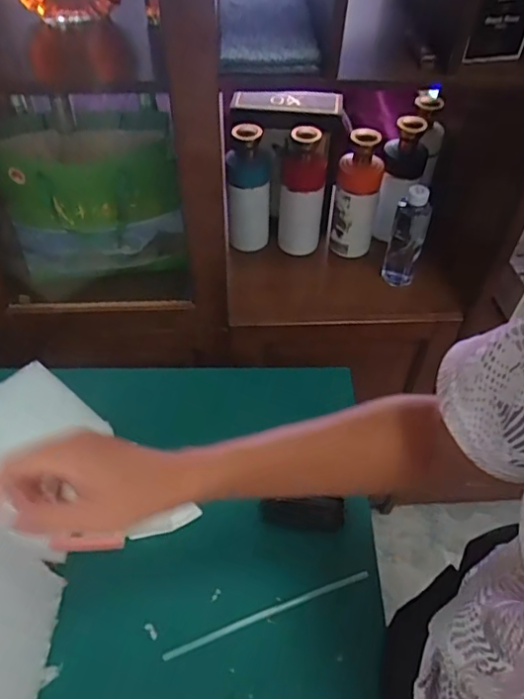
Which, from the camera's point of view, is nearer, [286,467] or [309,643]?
[286,467]

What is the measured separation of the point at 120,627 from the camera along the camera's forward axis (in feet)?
2.22

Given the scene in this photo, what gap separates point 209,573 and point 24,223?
0.60 meters

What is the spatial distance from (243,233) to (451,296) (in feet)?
1.33

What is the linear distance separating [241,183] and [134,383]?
0.39 m

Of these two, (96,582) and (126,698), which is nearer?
(126,698)

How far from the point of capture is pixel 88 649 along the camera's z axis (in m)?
0.66

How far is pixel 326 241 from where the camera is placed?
102.9 centimetres

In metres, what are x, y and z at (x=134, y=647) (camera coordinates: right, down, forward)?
(-0.153, 0.357, 0.667)

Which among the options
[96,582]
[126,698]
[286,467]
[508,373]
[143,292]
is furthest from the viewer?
[143,292]

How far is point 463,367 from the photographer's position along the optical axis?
0.37m

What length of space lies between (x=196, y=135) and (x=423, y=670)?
0.61m

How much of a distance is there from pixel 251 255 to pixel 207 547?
54.2cm

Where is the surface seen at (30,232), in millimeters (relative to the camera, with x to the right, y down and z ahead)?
(-373, -189, 892)

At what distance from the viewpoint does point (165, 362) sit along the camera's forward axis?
3.278 feet

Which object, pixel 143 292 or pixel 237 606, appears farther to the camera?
pixel 143 292

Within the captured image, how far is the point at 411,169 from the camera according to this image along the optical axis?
103.0 cm

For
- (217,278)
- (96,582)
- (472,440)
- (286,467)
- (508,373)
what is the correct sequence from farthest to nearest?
(217,278)
(96,582)
(286,467)
(472,440)
(508,373)

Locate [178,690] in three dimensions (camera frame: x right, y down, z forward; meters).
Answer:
(-0.097, 0.393, 0.640)

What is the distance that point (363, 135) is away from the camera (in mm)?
889

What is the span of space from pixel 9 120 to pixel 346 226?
1.955 ft

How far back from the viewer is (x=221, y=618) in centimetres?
69.3

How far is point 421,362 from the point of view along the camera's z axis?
1.02m
